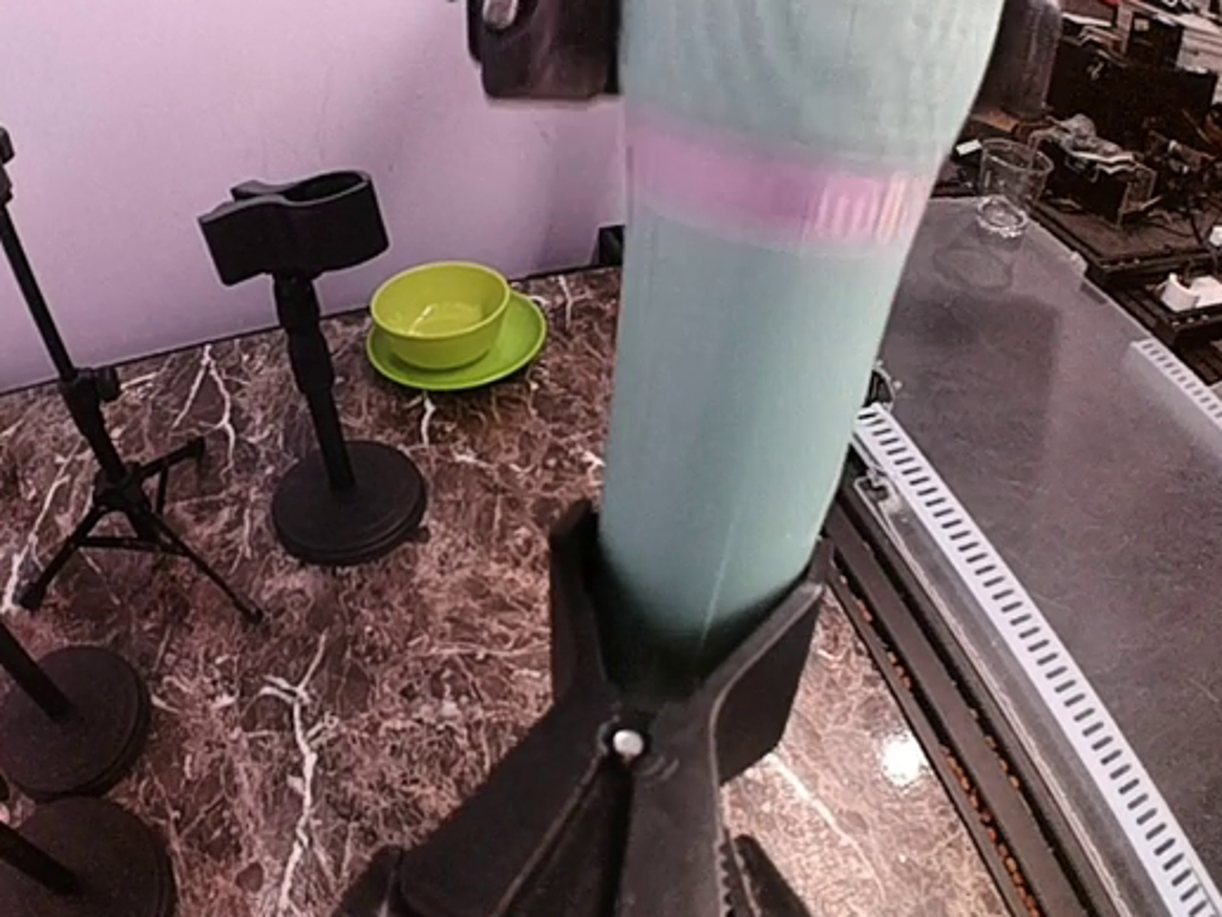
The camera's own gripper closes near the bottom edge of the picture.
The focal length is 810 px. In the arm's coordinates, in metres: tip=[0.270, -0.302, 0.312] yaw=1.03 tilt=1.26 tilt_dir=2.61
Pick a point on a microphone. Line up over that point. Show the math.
Microphone: at (770, 328)
Where the gripper would land: (568, 877)
Offset right in the image ≈ 0.025 m
Offset up in the image ≈ 0.040 m
Image right, in the arm's axes = (cos(yaw), sin(yaw)) = (cos(1.03), sin(1.03)) = (0.515, 0.857)
Image up, in the arm's axes = (-sin(yaw), cos(yaw)) = (-0.857, 0.515)
Move = offset right × image right + offset up × image up = 0.025 × (0.515, 0.857) + 0.040 × (-0.857, 0.515) = (-0.021, 0.042) m
Goal = tip + move = (0.270, -0.302) + (-0.021, 0.042) = (0.249, -0.260) m
Distance to move = √((-0.021)² + 0.042²) = 0.047 m
Lined up to begin with (within 0.02 m)? 0.047 ≥ 0.02, so no
